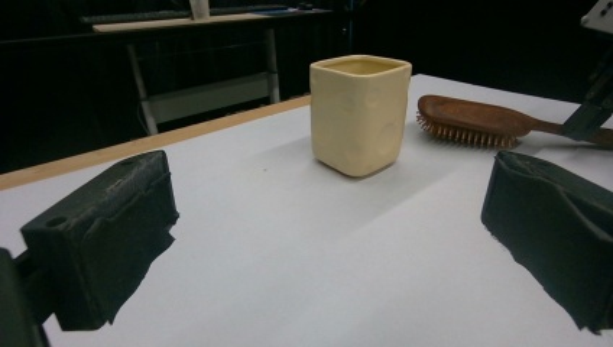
What distance is there between the cup seen at [359, 83] and the brush seen at [473, 123]? Roughly is fine. Don't use digits. One hundred eighty-seven millimetres.
need width of the cup seen at [359, 83]
Roughly is fine. Don't use digits. Ninety-eight millimetres.
Camera-to-brush range? Roughly is fine. Don't use digits. Three hundred eighty millimetres.
